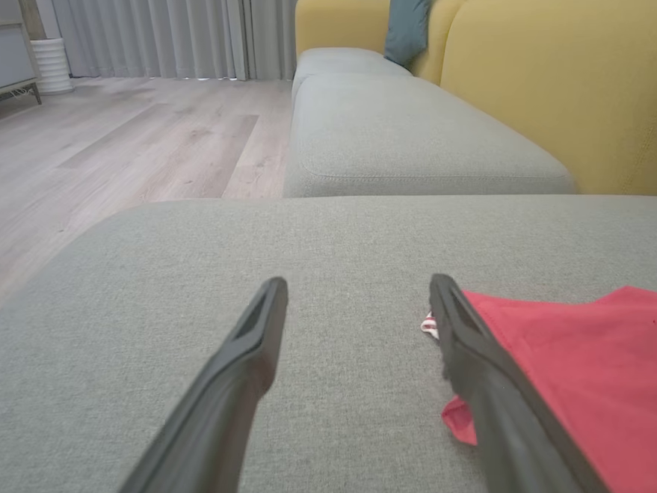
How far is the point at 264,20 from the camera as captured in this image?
326.2 centimetres

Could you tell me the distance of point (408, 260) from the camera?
329 millimetres

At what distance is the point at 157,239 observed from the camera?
38.6 cm

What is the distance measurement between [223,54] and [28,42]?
4.745 feet

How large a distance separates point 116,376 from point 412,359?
19.2cm

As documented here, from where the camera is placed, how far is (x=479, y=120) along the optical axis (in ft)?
2.91

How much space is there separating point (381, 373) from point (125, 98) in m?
3.07

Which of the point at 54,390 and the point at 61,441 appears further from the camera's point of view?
the point at 54,390

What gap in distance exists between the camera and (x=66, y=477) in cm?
19.0

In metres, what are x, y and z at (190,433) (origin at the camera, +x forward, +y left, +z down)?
(0.061, 0.023, 0.031)

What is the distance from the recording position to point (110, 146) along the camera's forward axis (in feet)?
5.82

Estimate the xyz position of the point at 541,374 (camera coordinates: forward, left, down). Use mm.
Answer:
(182, -113, 68)

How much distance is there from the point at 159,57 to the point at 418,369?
392.4cm

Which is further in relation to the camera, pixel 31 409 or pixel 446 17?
pixel 446 17

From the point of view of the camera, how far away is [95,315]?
0.29 m

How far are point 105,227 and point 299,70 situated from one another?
1.62 m

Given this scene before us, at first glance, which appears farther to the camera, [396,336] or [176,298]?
[176,298]

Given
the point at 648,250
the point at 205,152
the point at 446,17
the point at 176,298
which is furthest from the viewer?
the point at 205,152

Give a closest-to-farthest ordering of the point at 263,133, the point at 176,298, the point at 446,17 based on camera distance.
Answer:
the point at 176,298, the point at 446,17, the point at 263,133

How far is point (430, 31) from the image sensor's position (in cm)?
160.4

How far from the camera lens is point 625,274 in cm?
30.4

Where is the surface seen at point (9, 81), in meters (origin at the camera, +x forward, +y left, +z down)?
(2.234, 1.889, -0.980)

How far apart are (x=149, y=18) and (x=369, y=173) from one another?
353.2cm
